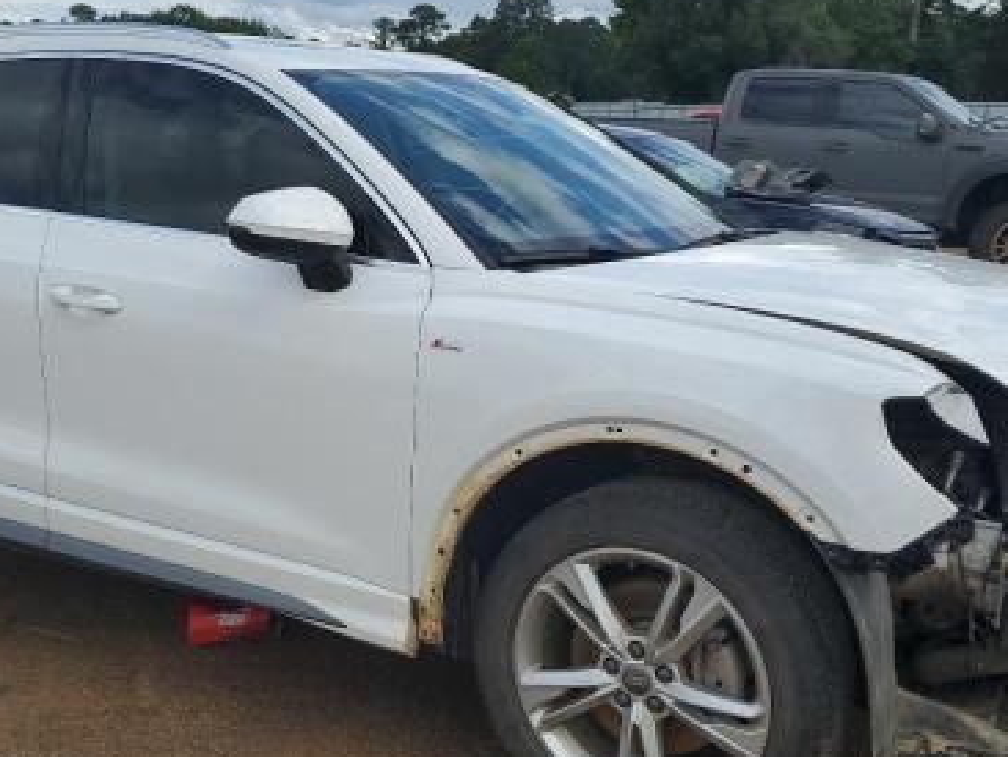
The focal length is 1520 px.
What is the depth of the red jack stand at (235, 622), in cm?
421.9
